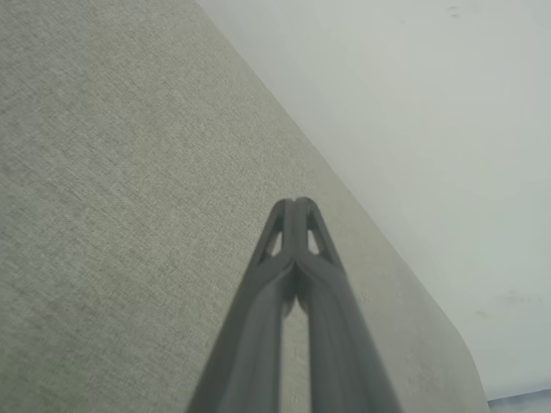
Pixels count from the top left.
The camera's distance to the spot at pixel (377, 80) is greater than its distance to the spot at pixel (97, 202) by 39.7 centimetres.
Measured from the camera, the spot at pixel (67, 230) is 16.7 centimetres away.
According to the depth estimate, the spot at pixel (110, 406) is 15.8 centimetres from the camera.
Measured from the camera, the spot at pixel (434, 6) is 48.9 centimetres away.
